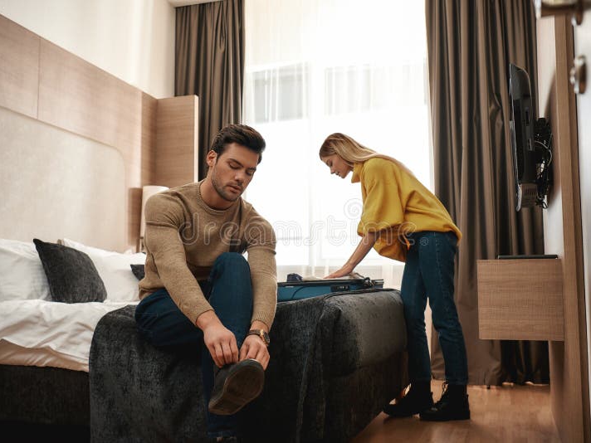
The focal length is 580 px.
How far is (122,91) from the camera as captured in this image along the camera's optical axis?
13.2 ft

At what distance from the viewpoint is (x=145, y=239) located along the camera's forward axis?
66.9 inches

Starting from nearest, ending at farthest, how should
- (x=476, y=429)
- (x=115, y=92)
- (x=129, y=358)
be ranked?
(x=129, y=358) < (x=476, y=429) < (x=115, y=92)

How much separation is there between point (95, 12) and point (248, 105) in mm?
1285

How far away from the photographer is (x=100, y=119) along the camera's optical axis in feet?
12.4

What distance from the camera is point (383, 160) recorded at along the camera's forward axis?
8.35 ft

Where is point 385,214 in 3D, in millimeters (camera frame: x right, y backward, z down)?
(389, -2495, -30)

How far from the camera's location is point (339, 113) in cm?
425

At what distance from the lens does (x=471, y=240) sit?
374cm

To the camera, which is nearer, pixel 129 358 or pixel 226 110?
pixel 129 358

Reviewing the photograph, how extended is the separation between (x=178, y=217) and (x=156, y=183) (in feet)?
9.29

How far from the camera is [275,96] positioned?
14.7 feet

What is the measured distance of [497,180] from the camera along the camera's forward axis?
3.75m

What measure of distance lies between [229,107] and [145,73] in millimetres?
669

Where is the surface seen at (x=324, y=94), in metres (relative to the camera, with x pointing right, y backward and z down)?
(0.22, -4.30, -0.95)

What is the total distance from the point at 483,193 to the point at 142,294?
103 inches

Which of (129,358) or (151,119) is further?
(151,119)

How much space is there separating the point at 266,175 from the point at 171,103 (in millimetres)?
915

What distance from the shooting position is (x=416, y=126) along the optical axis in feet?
13.3

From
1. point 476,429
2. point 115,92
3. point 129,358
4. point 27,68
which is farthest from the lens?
point 115,92

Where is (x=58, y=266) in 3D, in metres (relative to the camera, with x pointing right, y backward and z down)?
(-1.10, -2.70, 0.21)

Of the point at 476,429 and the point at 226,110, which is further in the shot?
the point at 226,110

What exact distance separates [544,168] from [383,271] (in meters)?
1.76
